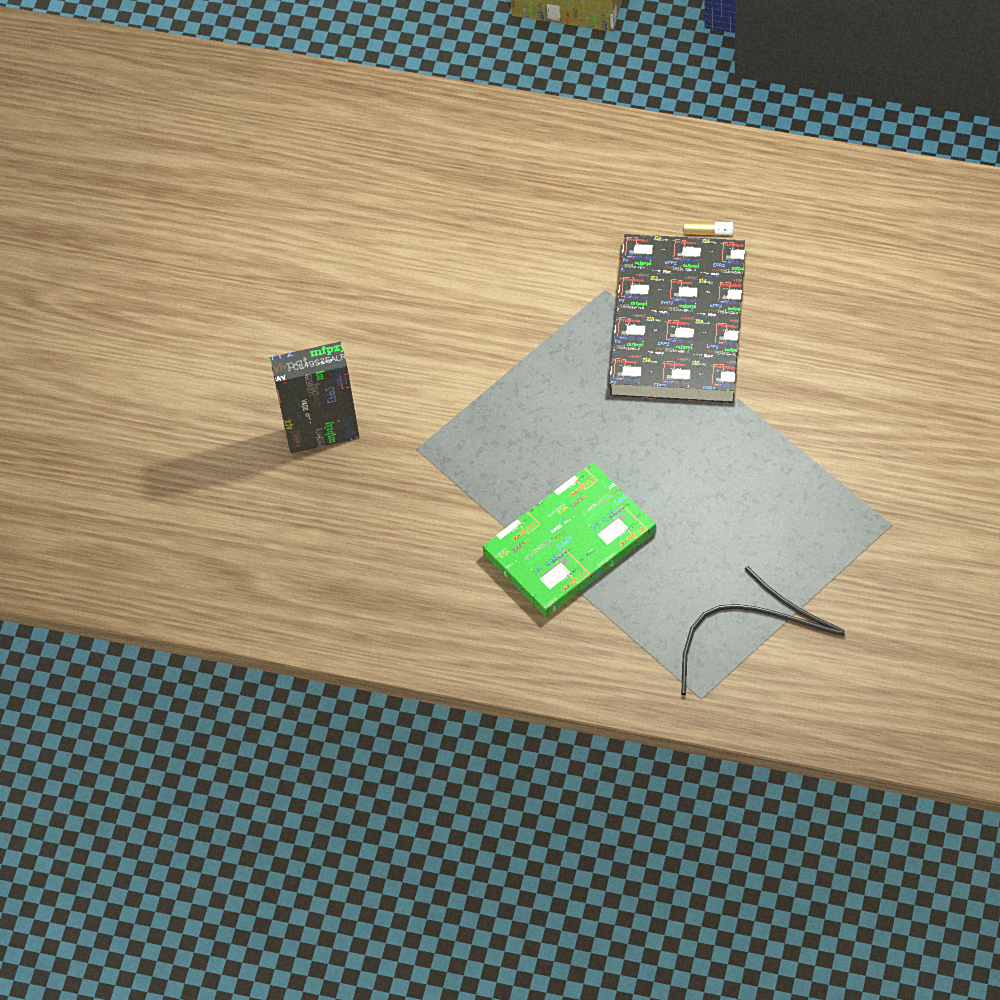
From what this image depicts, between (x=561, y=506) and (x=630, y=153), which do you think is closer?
(x=561, y=506)

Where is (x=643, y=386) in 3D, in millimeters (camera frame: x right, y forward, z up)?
(187, 4294, 148)

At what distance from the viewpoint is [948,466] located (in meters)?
4.24

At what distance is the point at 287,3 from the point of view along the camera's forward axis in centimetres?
575.4

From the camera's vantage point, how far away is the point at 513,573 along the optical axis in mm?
4169

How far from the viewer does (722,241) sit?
439.5cm

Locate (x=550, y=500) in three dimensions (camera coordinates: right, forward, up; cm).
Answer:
(6.5, 422.0, -0.1)

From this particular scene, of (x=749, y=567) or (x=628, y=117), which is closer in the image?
(x=749, y=567)

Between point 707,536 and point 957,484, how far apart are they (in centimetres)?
32.9

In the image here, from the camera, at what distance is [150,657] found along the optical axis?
5121 mm

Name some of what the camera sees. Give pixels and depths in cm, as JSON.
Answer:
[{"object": "battery", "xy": [708, 228], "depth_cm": 442.5}, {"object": "book", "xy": [678, 318], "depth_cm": 433.8}]

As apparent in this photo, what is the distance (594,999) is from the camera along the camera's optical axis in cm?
480.0

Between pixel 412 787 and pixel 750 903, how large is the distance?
54.1cm

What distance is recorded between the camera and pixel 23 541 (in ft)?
13.97

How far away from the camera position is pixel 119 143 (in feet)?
14.99

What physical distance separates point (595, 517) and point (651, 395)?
0.21 metres

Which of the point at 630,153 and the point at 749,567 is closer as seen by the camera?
the point at 749,567

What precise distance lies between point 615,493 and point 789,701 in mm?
360
